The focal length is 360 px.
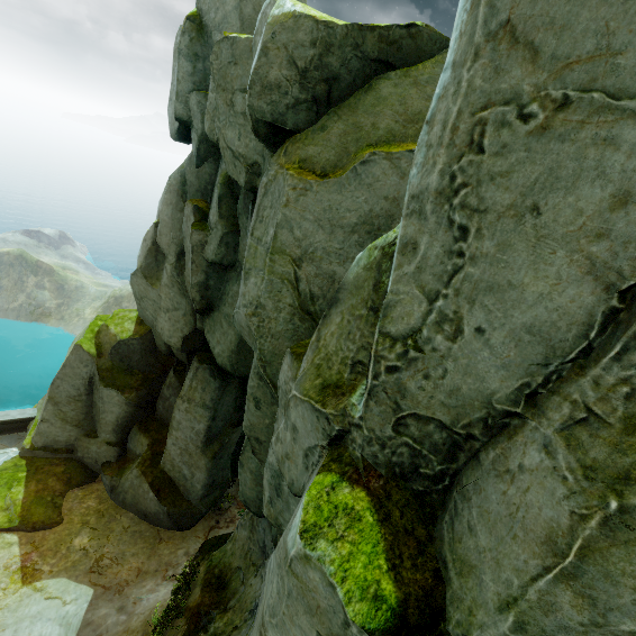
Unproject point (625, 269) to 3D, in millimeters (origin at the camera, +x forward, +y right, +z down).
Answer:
(1725, 1450, -227)

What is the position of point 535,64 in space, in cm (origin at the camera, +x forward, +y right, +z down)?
(179, 104, -121)

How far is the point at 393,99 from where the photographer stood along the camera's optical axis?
5353mm

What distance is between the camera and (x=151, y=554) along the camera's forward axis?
1284 cm

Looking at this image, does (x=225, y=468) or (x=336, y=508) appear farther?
(x=225, y=468)

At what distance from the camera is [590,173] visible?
1.77 m

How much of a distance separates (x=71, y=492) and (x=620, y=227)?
18571 mm

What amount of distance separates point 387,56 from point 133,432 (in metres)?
16.4

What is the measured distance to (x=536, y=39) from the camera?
1770 millimetres

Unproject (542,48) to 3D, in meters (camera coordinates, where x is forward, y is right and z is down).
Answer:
(1.77, 1.06, -1.27)

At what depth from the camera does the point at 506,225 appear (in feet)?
6.40

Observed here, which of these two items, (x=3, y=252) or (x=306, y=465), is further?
(x=3, y=252)

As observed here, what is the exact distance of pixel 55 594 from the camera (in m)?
11.0

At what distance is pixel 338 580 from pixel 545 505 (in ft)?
3.74

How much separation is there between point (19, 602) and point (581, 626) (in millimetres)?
15649

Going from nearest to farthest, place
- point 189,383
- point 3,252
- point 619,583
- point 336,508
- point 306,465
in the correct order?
point 619,583 → point 336,508 → point 306,465 → point 189,383 → point 3,252

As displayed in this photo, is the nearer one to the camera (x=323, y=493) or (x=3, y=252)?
(x=323, y=493)

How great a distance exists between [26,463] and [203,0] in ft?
59.6

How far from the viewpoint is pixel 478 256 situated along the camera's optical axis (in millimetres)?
2034

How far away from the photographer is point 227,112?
797cm

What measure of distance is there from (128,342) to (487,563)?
54.2 feet

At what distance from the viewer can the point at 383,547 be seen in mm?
2072

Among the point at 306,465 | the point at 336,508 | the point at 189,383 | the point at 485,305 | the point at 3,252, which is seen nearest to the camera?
the point at 485,305
